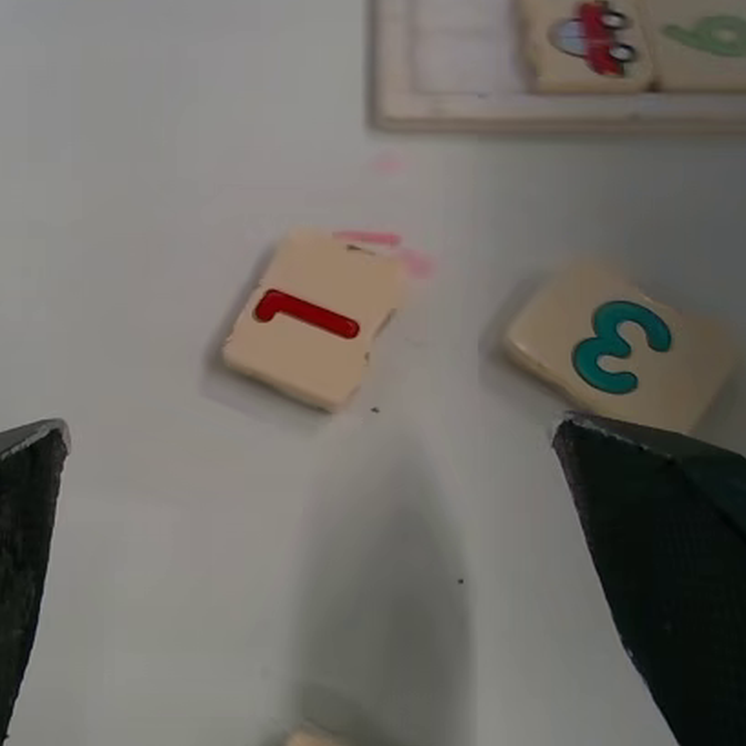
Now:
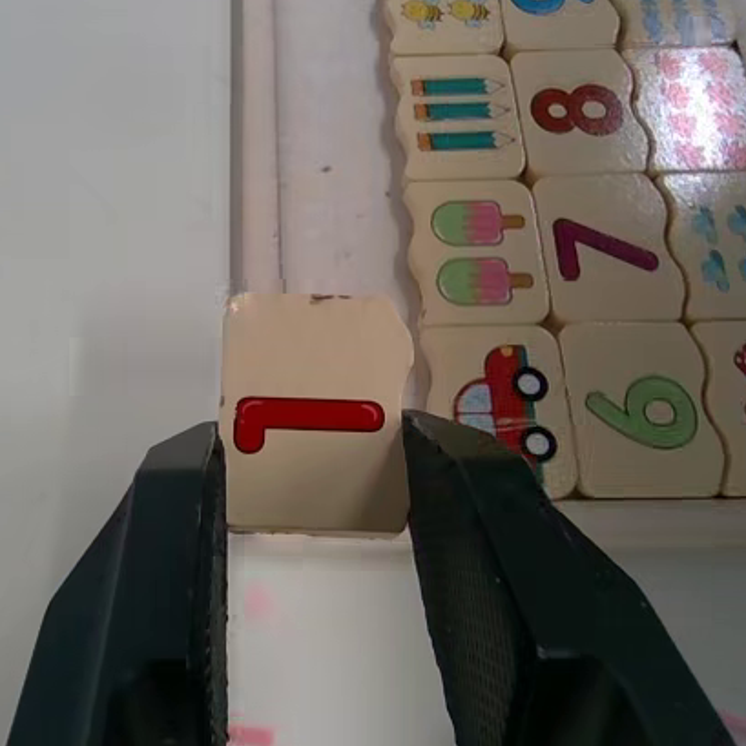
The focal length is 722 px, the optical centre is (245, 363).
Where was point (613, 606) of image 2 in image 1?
on the gripper
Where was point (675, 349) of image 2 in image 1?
[737, 0]
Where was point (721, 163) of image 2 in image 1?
out of view
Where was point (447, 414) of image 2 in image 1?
[544, 39]
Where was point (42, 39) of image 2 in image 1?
out of view
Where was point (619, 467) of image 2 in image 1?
[691, 69]
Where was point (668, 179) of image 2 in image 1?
out of view
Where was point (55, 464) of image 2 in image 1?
[228, 81]
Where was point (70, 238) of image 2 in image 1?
out of view
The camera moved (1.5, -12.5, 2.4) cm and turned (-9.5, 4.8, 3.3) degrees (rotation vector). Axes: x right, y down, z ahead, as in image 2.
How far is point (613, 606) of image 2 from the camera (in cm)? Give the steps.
Match in image 1: it moves with the camera, so can't triangulate
Estimated depth ≈ 6.1 cm
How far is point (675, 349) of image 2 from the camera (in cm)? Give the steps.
Match in image 1: (737, 0)
Lens distortion: too large to triangulate
Estimated depth ≈ 14.7 cm
